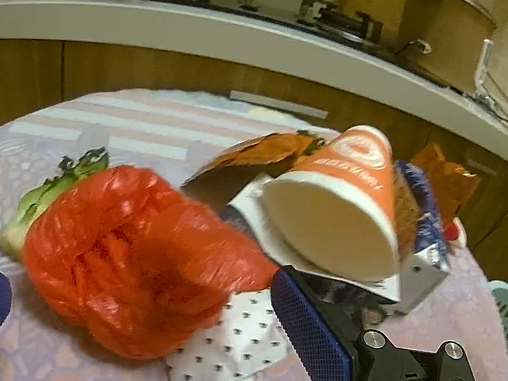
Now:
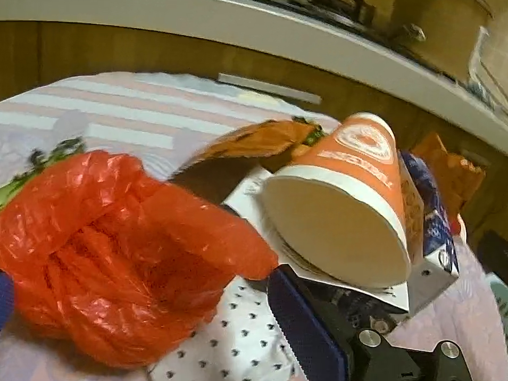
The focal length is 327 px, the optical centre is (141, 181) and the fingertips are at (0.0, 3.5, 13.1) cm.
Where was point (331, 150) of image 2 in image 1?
[326, 157]
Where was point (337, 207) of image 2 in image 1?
[331, 208]
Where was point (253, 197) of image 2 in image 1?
[255, 200]
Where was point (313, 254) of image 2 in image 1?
[310, 250]
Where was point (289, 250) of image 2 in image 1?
[289, 248]
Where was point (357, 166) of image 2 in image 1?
[348, 171]
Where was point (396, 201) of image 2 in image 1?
[385, 203]
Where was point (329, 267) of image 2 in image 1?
[325, 262]
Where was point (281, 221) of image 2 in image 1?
[281, 220]
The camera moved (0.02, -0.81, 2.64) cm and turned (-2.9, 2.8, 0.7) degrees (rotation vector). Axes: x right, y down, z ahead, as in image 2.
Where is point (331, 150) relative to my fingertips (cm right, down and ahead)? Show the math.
Same point in image 1: (326, 157)
Lens distortion: large, but it mostly cancels out here
With the camera's turn undone = (326, 157) rotated by (2.9, -2.8, -0.7) degrees = (306, 139)
Parallax in x = 306 - 331 = -25 px
Pixels from centre = 306 - 141 = 165 px
Depth = (focal length × move right - pixels from centre × move ahead) / parallax = (327 × 0.02 - 165 × 2.64) / (-25) = (6.54 - 435.6) / (-25) = -429.06 / (-25) = 17.2 cm
Right of the camera ≈ 11.3 cm
Down from the camera ≈ -1.9 cm
From the fingertips = (right, down, depth) - fingertips = (11.3, -1.9, 17.2) - (0.0, 3.5, 13.1) = (11.3, -5.4, 4.1) cm
Between the fingers? no
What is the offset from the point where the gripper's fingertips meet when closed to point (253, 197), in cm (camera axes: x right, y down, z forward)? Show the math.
Same point in image 1: (255, 200)
Lens distortion: too large to triangulate
Depth by eye ≈ 16.8 cm
Right of the camera ≈ 6.0 cm
Down from the camera ≈ 0.9 cm
From the fingertips = (right, down, depth) - fingertips = (6.0, 0.9, 16.8) - (0.0, 3.5, 13.1) = (6.0, -2.6, 3.7) cm
Between the fingers? no
